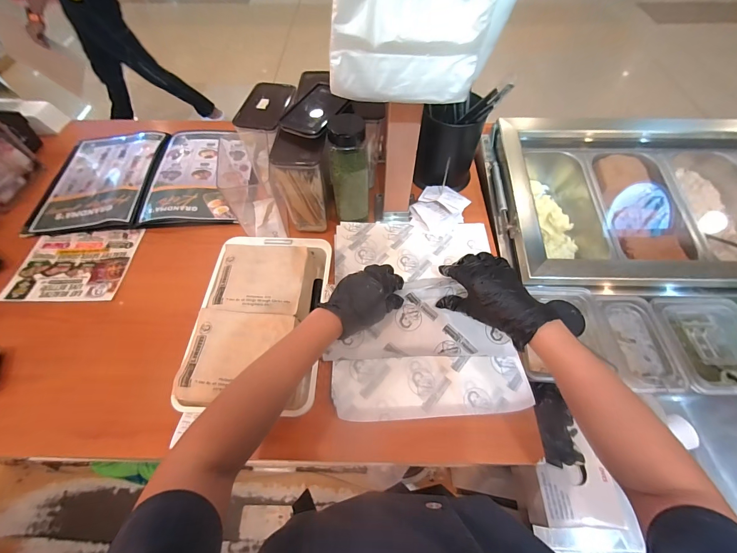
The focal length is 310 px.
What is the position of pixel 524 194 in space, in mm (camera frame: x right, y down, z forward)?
(312, -164, 629)

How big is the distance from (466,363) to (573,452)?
7.71 inches

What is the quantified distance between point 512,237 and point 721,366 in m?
0.402

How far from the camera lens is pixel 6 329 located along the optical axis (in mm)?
524

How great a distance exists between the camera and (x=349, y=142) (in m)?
0.523

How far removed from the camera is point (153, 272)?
602 mm

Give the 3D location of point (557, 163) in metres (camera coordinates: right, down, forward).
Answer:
(0.448, -0.268, 0.743)

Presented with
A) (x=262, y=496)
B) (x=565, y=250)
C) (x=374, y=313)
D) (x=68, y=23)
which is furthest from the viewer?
(x=68, y=23)

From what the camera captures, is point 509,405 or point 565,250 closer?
point 509,405

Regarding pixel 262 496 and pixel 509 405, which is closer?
pixel 509 405

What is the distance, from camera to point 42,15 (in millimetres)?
1623

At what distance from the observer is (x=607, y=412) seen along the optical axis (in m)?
0.325

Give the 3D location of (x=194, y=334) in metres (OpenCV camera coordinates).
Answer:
(-0.256, 0.085, 0.462)

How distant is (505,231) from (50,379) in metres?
0.846

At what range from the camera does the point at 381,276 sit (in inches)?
17.51

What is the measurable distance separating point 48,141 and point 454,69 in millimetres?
1049

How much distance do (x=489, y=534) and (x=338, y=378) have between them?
0.269m

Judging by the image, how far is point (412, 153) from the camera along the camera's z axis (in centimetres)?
53.6

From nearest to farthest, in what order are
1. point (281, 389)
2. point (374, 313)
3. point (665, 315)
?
point (281, 389), point (374, 313), point (665, 315)

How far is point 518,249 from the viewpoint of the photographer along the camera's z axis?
591 millimetres

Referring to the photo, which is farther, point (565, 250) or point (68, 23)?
point (68, 23)

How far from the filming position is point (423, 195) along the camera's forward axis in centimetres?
64.1

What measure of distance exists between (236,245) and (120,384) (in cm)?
30.3
